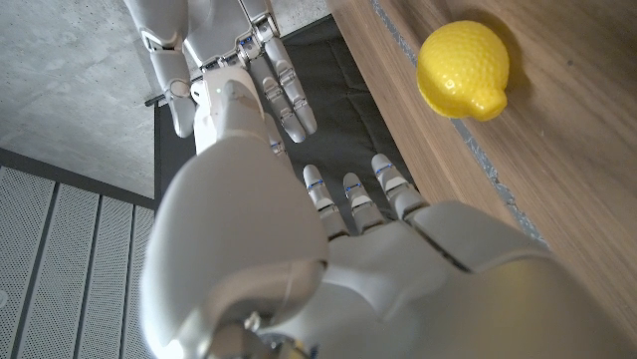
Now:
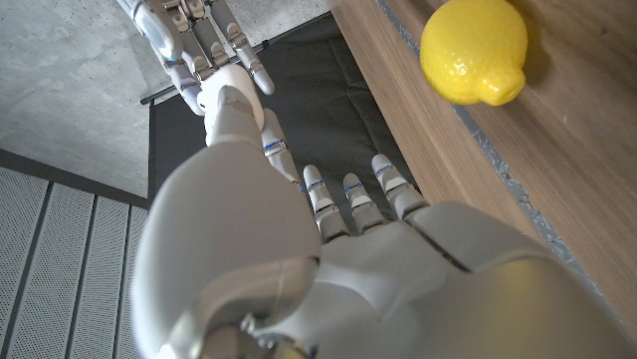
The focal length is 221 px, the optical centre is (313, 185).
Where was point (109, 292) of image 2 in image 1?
[115, 290]
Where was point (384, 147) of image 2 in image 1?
[384, 147]
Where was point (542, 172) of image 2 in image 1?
[525, 178]
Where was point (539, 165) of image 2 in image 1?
[523, 172]
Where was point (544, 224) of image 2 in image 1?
[528, 224]
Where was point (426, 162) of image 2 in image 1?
[424, 164]
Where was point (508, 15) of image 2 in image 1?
[492, 43]
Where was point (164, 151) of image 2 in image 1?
[169, 152]
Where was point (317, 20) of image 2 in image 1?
[318, 23]
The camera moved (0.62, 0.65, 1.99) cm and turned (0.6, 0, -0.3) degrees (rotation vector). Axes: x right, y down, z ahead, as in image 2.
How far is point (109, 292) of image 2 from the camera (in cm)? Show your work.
In image 1: (115, 290)
Lens distortion: small, but non-square pixels can throw off triangulation
Estimated depth ~ 112.1 cm
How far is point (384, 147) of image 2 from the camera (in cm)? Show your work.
In image 1: (384, 147)
Lens distortion: small
With the camera's turn undone = (384, 147) rotated by (-0.6, 0, 0.3) degrees = (384, 150)
Disparity in y = 150 - 147 = 3 px, too small to triangulate
Estimated depth ~ 54.4 cm
